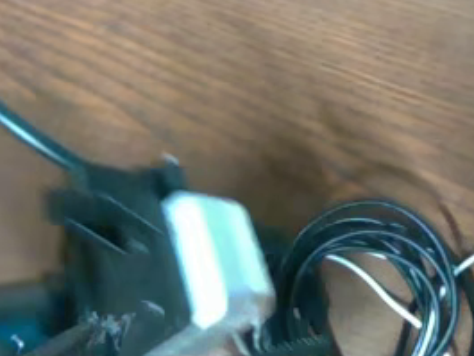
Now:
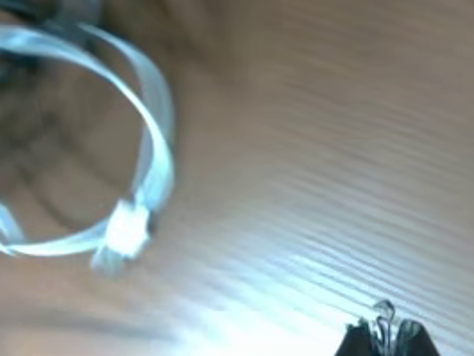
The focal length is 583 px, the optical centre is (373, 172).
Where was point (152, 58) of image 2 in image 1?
hidden
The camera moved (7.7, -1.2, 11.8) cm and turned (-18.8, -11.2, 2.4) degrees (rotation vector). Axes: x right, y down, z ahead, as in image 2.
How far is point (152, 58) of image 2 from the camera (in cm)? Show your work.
Same point in image 1: hidden, so can't triangulate
Depth by eye ≈ 25.6 cm
